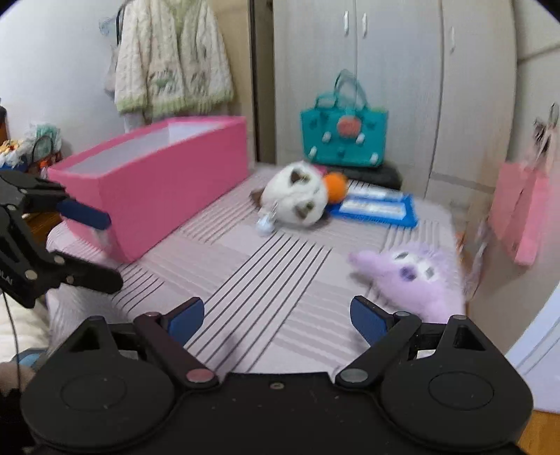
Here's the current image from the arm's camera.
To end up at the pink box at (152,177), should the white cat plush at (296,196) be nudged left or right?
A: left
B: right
A
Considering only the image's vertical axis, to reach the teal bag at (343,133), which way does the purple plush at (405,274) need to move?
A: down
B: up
B
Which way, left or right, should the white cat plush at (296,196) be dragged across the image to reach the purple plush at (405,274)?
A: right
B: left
A
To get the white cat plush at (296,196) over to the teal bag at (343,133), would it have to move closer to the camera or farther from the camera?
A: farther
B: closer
A
